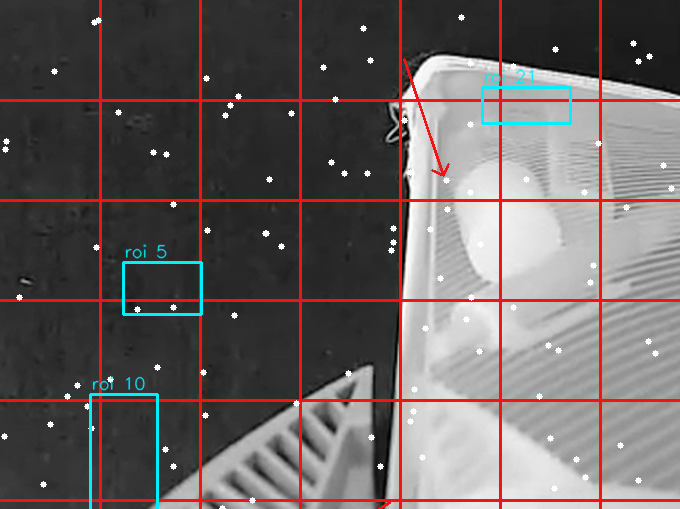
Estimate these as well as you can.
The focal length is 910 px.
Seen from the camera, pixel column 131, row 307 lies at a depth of 9.9 inches.
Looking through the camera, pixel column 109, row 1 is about 9.1 inches away.
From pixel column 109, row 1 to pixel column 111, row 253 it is 2.5 inches.
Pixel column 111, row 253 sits 9.8 inches from the camera.
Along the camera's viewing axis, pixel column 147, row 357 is 10.0 inches out.
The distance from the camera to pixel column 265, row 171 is 9.4 inches.
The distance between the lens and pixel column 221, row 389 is 10.1 inches.
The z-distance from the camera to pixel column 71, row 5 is 9.2 inches.
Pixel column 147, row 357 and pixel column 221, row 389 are 0.9 inches apart.
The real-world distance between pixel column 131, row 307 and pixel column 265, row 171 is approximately 2.1 inches.
